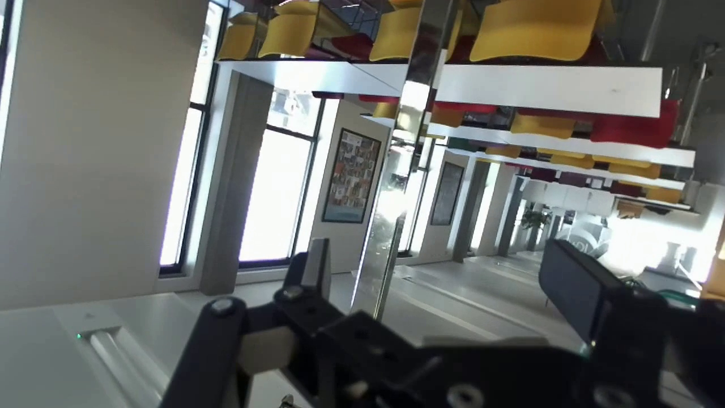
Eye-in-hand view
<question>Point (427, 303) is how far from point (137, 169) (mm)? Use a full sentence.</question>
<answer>Point (427, 303) lies at a distance from point (137, 169) of about 2900 millimetres.</answer>
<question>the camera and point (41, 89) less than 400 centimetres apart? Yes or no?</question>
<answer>yes</answer>
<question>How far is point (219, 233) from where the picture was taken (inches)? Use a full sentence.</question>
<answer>In camera coordinates, point (219, 233) has a depth of 151.6 inches.</answer>
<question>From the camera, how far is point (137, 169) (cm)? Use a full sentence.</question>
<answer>In this image, the depth of point (137, 169) is roughly 324.5 centimetres.</answer>
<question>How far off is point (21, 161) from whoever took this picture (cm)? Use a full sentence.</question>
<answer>Point (21, 161) is at a depth of 270.9 centimetres.</answer>
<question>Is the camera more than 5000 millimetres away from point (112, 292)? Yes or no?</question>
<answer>no</answer>
